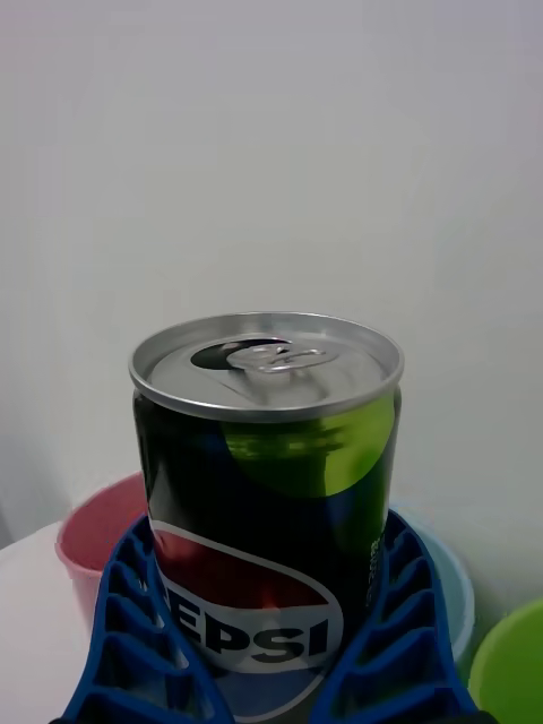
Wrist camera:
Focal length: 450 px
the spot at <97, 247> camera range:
0.501 m
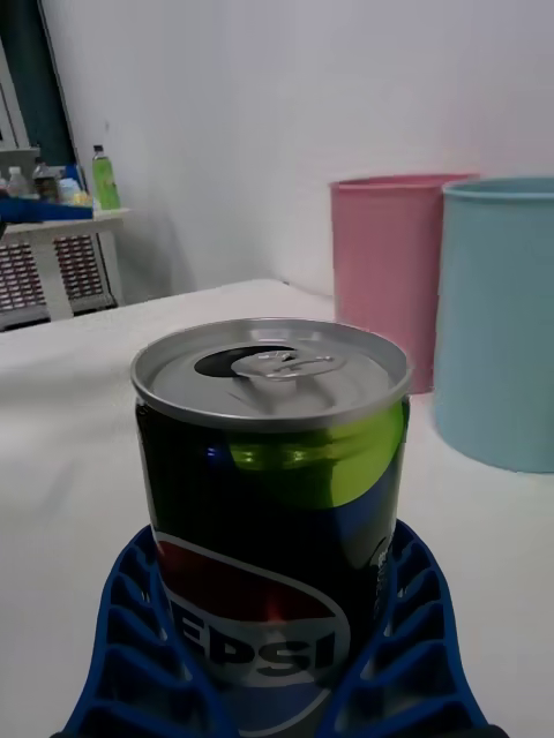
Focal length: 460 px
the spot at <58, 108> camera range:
2.761 m
